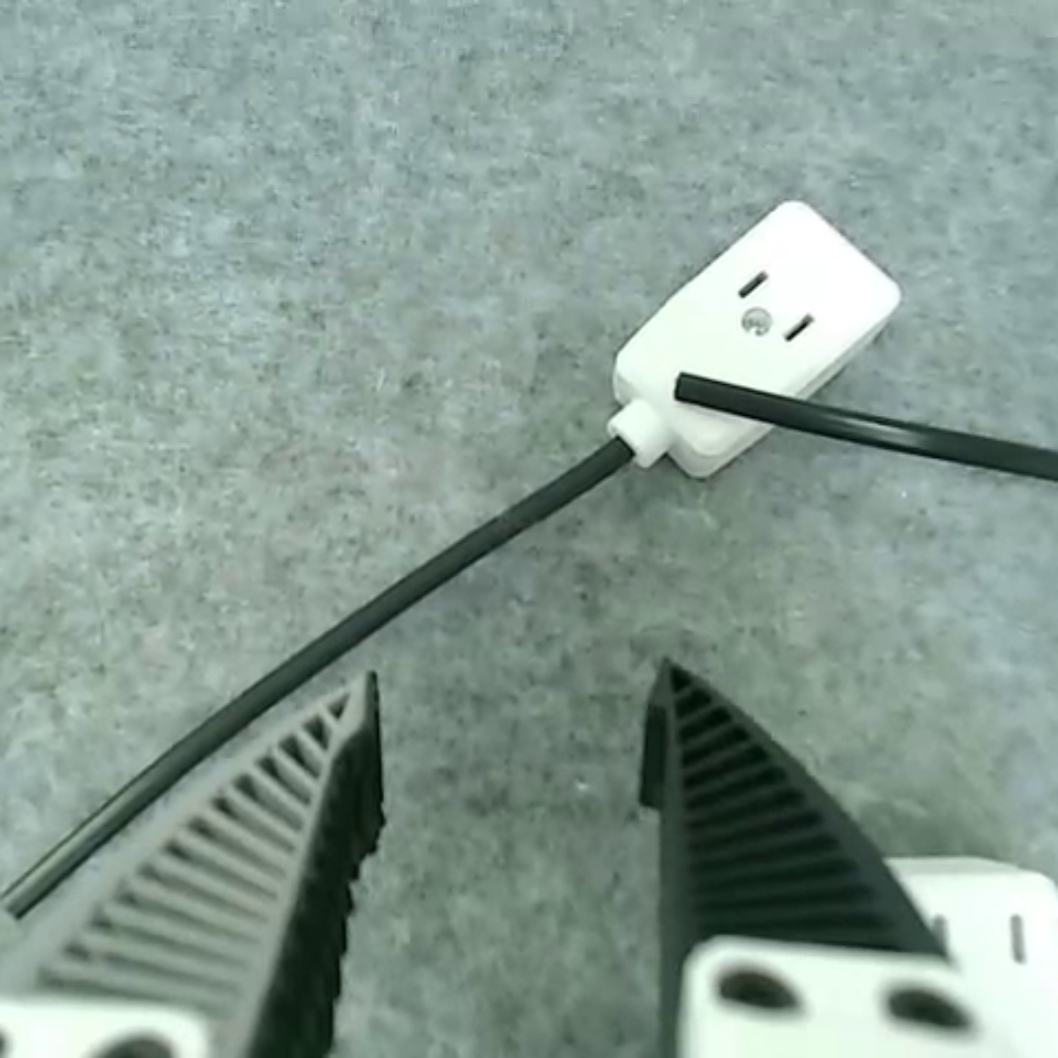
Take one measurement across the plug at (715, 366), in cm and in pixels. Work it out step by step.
True size ~ 5.6 cm
Edge pixels: (628, 442), (856, 247)
Size in the image = sqrt((856 - 628)**2 + (442 - 247)**2) = 300 px
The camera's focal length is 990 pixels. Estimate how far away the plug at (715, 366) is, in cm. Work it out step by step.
Depth = focal length * true size / size in the image = 990 * 5.6 / 300 = 18.5 cm
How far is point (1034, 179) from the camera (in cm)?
23.1
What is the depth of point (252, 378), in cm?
19.7
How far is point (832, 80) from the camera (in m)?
0.237
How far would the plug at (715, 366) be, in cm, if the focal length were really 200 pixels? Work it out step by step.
Depth = focal length * true size / size in the image = 200 * 5.6 / 300 = 3.7 cm
